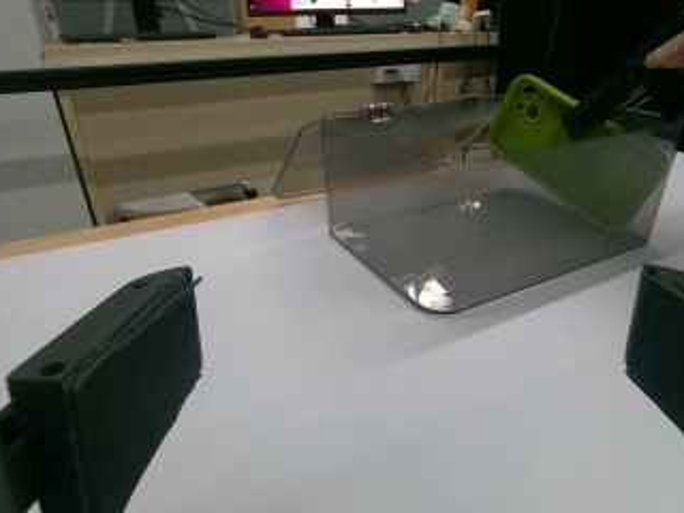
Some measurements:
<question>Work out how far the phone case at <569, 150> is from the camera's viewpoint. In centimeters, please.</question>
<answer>27.5 cm</answer>
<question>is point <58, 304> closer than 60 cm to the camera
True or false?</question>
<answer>true</answer>
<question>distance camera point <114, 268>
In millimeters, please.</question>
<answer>362 mm</answer>
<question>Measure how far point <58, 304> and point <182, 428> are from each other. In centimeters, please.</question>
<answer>16.3 cm</answer>
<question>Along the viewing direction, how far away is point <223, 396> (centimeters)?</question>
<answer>23.3 cm</answer>
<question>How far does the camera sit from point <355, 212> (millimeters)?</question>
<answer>340 mm</answer>
